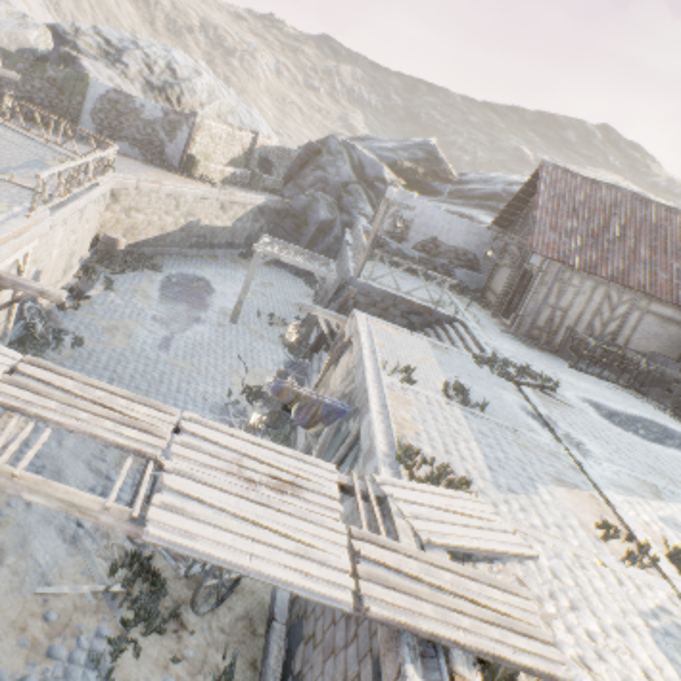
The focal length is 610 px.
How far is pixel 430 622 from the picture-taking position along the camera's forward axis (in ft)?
20.1

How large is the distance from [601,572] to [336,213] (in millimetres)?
28451

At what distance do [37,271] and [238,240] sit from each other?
730 inches

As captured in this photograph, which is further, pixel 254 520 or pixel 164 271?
pixel 164 271

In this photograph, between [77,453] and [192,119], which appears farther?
[192,119]

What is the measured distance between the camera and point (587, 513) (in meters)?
10.8

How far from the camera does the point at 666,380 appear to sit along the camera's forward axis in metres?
22.4

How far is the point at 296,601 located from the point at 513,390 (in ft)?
27.8

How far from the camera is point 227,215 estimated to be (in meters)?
30.8

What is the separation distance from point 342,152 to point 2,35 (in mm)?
20502

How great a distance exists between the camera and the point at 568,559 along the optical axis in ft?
29.8

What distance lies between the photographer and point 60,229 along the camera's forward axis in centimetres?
1604

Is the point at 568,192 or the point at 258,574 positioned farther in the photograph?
the point at 568,192

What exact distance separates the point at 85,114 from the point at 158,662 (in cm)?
2799

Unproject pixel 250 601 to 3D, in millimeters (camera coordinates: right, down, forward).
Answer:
(-1564, 4248, 10364)

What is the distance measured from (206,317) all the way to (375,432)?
43.9 ft

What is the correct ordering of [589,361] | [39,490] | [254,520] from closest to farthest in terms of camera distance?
[39,490]
[254,520]
[589,361]

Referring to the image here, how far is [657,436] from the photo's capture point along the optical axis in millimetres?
17448

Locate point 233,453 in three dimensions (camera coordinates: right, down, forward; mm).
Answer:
(-1316, 1319, 7293)

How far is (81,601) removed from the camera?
8756 millimetres

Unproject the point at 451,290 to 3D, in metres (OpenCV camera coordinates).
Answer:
(4.56, -2.29, 27.72)

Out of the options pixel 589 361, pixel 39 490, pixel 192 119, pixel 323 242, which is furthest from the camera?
pixel 323 242

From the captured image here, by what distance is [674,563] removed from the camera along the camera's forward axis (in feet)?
33.5
